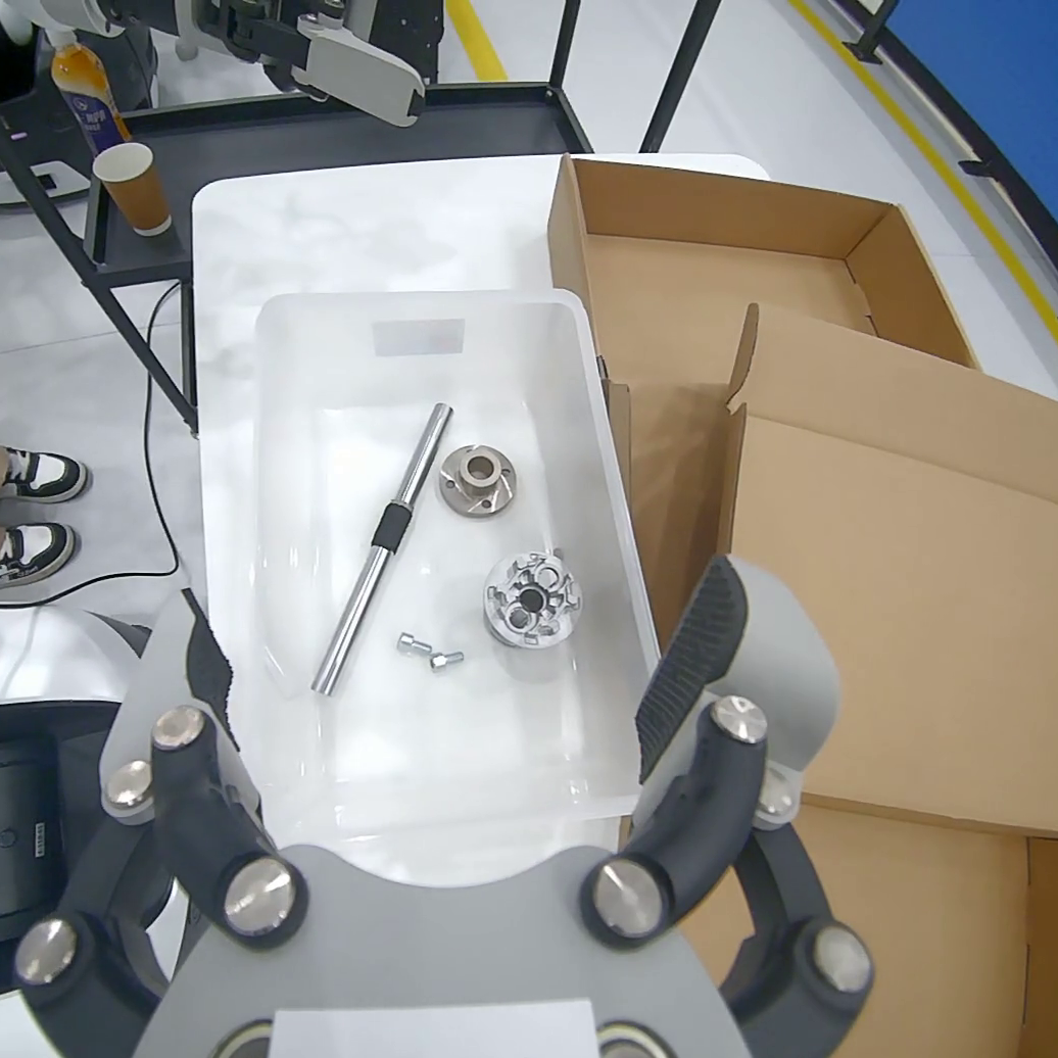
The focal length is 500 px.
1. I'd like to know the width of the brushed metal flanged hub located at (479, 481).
~5.5 centimeters.
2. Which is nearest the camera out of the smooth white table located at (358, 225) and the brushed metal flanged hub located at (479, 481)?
The brushed metal flanged hub.
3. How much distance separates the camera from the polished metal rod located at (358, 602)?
~32.2 centimeters.
